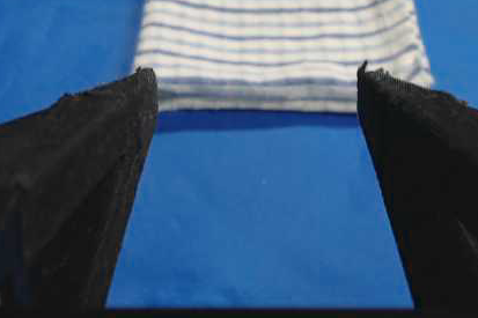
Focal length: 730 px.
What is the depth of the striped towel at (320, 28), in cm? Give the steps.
Physical span ≈ 17.6 cm
Edges: (141, 29), (418, 28)
Span in the image = √((418 − 141)² + (29 − 28)²) = 277 px
Distance from the camera = focal length × physical span / span in the image = 730 × 17.6 / 277 = 46.4 cm
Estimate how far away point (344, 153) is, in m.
0.417
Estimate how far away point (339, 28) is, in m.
0.479
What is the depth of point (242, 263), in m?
0.369
